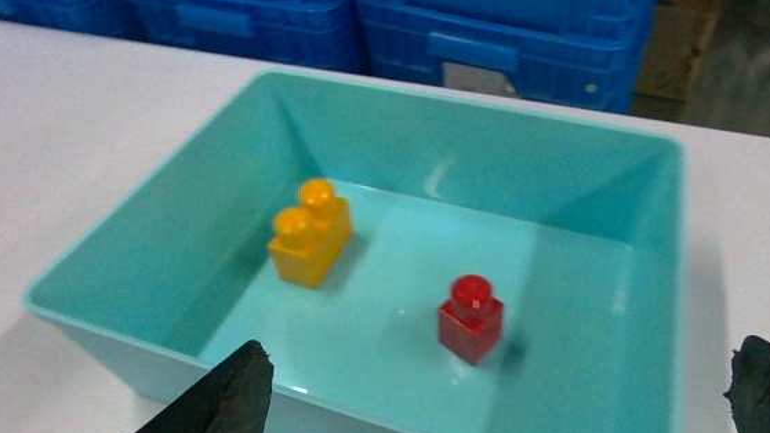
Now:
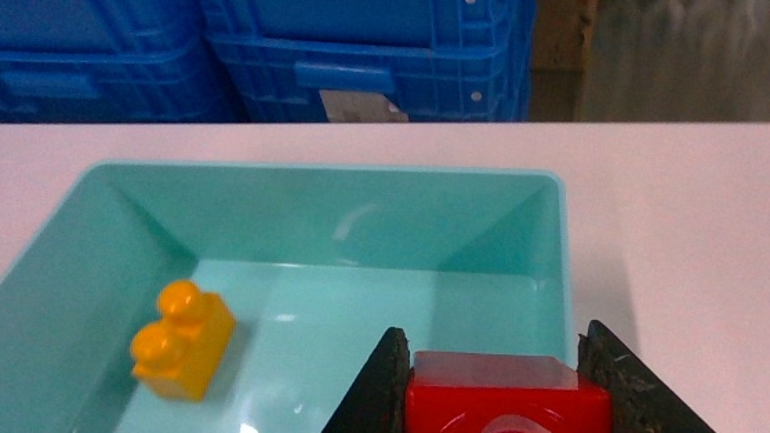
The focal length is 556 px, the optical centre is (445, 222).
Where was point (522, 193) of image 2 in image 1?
[639, 156]
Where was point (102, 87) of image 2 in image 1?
[256, 28]
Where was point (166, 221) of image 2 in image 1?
[308, 135]
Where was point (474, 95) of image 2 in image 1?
[588, 87]
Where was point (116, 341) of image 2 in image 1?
[249, 228]
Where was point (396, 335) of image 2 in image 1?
on the gripper
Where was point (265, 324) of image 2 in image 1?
[378, 240]
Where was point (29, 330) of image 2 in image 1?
[196, 192]
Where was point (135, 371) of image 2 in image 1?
[271, 245]
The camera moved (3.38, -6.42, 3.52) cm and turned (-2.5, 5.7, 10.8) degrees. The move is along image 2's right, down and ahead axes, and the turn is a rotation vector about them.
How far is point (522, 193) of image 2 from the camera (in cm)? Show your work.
Same point in image 1: (639, 156)
Lens distortion: small
Without the rotation = (639, 156) rotated by (2.5, -5.7, -10.8) degrees = (563, 104)
Disparity in y = 104 - 193 = -89 px
Pixels from centre = 104 - 222 = -118 px
Depth = (focal length * move down - pixels from centre * move ahead) / disparity = (556 * (-6.42) - (-118) * 3.52) / (-89) = (-3569.52 - (-415.36)) / (-89) = -3154.16 / (-89) = 35.4 cm
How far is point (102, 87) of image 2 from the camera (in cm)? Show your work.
Same point in image 1: (256, 28)
Lens distortion: small
Without the rotation = (256, 28) rotated by (2.5, -5.7, -10.8) degrees = (151, 38)
Disparity in x = 151 - 102 = 49 px
Pixels from centre = 151 - 445 = -294 px
Depth = (focal length * move right - pixels from centre * move ahead) / disparity = (556 * 3.38 - (-294) * 3.52) / 49 = (1879.28 - (-1034.88)) / 49 = 2914.16 / 49 = 59.5 cm
